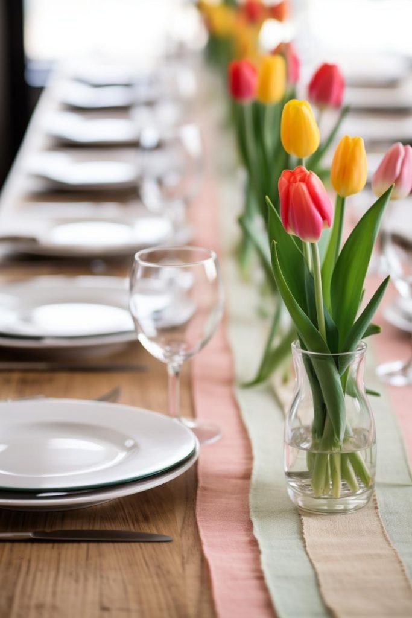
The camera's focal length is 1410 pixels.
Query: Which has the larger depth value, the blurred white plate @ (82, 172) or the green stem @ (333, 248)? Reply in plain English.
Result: The blurred white plate lies farther out.
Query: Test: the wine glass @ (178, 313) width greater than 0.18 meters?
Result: No.
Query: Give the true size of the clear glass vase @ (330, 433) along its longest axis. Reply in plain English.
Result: 0.14 meters or so.
